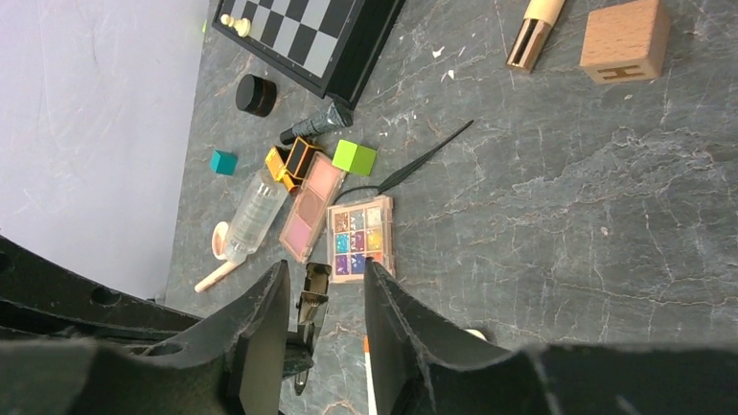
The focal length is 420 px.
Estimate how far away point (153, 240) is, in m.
0.773
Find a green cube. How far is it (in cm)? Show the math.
Position in the image: (354, 157)
Edges: (335, 152), (373, 164)
Size in pixels = sqrt((373 - 335)**2 + (164 - 152)**2) = 40 px
True size ~ 3.5 cm
Distance = focal length * true size / size in pixels = 420 * 3.5 / 40 = 36.8 cm
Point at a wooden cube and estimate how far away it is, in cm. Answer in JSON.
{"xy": [627, 40], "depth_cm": 20.2}
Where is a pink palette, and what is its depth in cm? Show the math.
Position in the image: (311, 205)
Edges: (291, 252), (331, 161)
Size in pixels = sqrt((331 - 291)**2 + (252 - 161)**2) = 99 px
True size ~ 10.3 cm
Distance = focal length * true size / size in pixels = 420 * 10.3 / 99 = 43.7 cm
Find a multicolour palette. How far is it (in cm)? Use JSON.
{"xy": [360, 239], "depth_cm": 35.8}
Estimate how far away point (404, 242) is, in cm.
33.1
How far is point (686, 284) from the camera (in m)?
0.199
